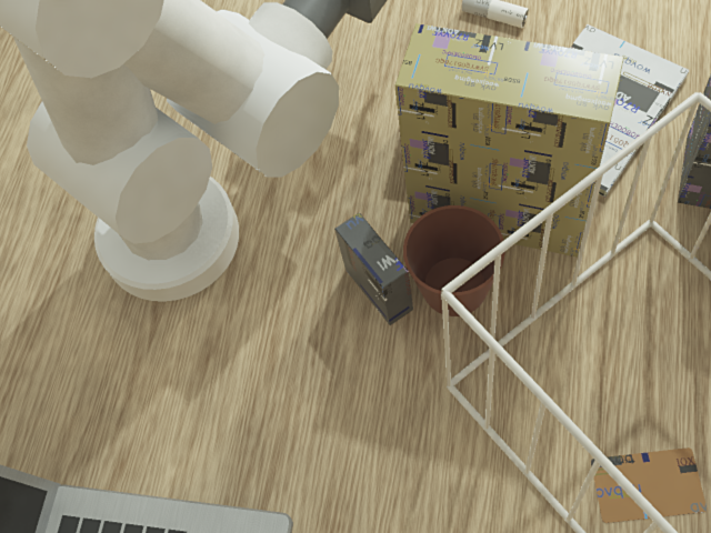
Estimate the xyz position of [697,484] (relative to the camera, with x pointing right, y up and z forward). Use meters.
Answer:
(0.284, -0.181, 0.752)

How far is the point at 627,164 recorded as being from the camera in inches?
35.15

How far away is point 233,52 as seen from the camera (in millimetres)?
714

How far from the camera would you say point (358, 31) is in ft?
3.30

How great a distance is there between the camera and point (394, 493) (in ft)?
2.55

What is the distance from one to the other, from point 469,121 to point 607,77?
0.356 ft

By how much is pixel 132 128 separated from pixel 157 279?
191 millimetres

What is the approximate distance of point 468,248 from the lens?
84.8cm

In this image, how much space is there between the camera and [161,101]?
99.2 cm

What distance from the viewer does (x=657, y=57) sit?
0.94 meters

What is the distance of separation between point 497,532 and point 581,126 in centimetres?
33.8

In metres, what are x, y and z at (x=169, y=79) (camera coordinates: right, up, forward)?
(-0.139, 0.140, 0.687)

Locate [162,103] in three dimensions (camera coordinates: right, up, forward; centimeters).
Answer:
(-20.8, 17.5, 99.0)

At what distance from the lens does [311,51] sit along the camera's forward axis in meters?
0.79

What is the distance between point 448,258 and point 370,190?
0.11 metres

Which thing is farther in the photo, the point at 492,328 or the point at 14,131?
the point at 14,131

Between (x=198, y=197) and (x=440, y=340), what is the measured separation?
0.25 meters

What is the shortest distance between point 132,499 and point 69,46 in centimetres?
39.5

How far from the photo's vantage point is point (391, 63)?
3.221ft
